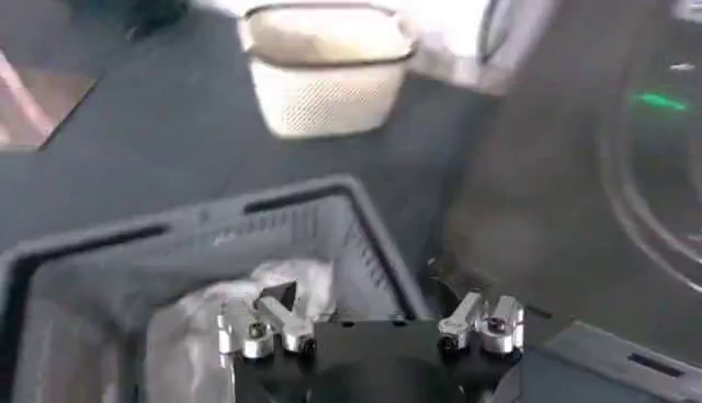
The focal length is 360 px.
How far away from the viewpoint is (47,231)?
709mm

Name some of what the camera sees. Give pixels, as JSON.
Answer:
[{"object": "grey slatted basket", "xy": [166, 257]}, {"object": "dryer", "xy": [570, 186]}, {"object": "cream woven basket", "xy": [326, 76]}]
